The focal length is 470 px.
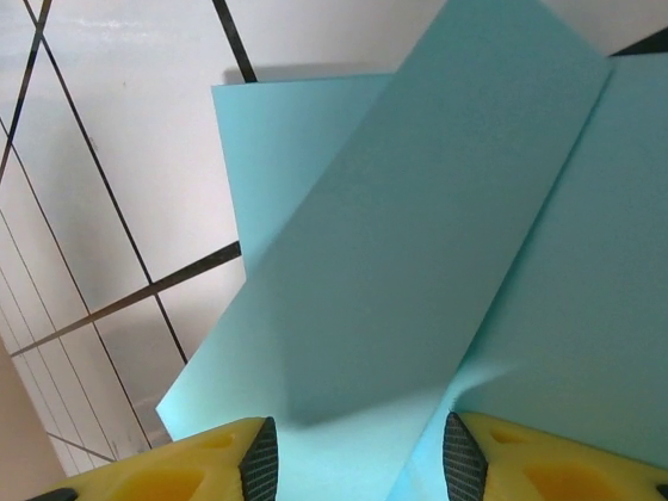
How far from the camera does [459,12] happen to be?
0.065m

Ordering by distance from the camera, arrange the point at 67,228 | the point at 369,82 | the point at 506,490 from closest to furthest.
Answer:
the point at 506,490
the point at 369,82
the point at 67,228

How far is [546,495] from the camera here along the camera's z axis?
0.223 ft

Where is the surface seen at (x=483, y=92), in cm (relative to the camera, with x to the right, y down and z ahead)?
(2.1, -2.2, 6.6)

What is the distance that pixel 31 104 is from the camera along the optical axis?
205 mm

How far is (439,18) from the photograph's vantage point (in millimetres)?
68

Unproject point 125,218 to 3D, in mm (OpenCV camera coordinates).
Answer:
(-75, -11, 173)

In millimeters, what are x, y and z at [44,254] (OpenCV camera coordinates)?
(-167, 3, 276)

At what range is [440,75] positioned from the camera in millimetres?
70

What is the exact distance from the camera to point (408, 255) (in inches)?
3.24

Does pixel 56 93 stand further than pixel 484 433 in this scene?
Yes

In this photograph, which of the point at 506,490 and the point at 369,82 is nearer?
the point at 506,490

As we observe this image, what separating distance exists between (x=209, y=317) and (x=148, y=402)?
107 mm

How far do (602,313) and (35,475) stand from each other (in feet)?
2.291

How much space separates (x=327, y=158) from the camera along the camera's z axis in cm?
9.2

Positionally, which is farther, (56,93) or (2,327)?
(2,327)

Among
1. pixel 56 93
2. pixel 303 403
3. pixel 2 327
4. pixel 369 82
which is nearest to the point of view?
pixel 369 82

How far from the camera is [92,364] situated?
285 mm

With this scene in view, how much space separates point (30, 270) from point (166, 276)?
212mm

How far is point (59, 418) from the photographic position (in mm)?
458

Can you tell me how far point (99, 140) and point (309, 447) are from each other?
128mm

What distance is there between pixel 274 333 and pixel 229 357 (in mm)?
15

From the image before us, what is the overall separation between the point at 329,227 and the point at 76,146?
0.457 feet
